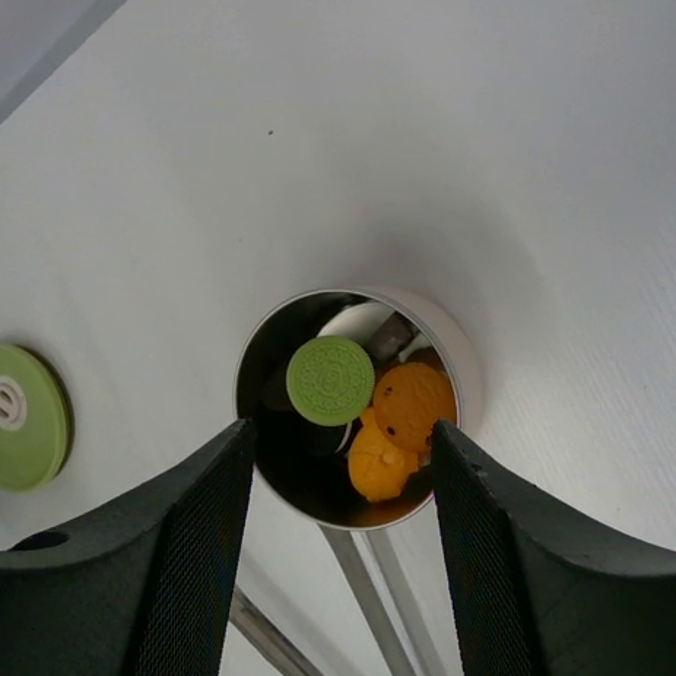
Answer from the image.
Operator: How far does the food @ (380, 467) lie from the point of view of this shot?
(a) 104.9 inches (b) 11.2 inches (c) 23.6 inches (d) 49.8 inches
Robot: b
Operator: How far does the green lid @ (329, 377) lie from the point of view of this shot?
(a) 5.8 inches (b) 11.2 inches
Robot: b
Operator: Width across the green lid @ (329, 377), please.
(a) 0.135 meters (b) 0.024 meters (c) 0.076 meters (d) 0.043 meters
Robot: d
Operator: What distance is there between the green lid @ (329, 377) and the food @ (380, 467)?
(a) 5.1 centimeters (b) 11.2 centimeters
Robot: a
